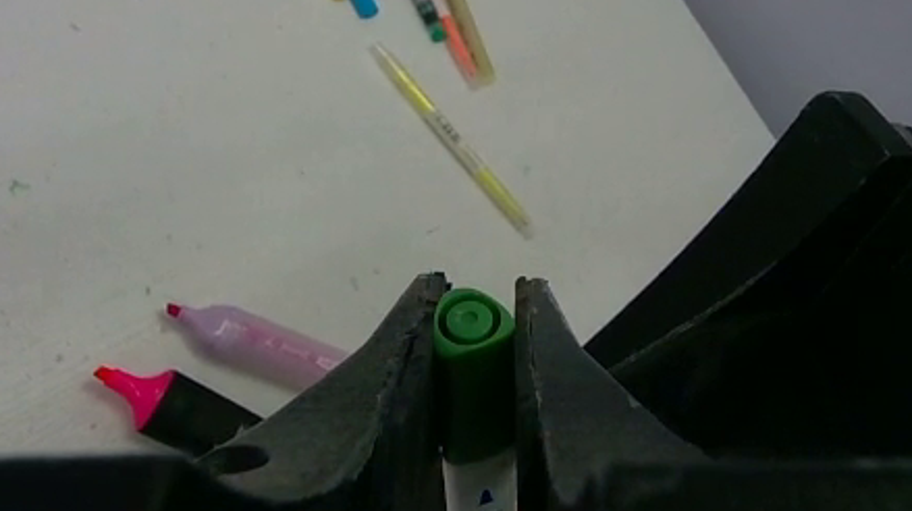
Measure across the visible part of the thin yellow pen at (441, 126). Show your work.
Actual size ≈ 15.2 cm
Endpoints: (373, 45), (531, 233)
Size in the image = √((531 - 373)² + (233 - 45)²) = 246 px
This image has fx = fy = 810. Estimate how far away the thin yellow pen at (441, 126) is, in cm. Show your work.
Depth = focal length · actual size / size in the image = 810 · 15.2 / 246 = 50.0 cm
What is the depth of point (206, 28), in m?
0.436
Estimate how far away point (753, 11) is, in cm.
78.5
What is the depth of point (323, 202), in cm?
43.1
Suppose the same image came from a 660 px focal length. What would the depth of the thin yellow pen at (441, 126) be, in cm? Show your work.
Depth = focal length · actual size / size in the image = 660 · 15.2 / 246 = 40.8 cm
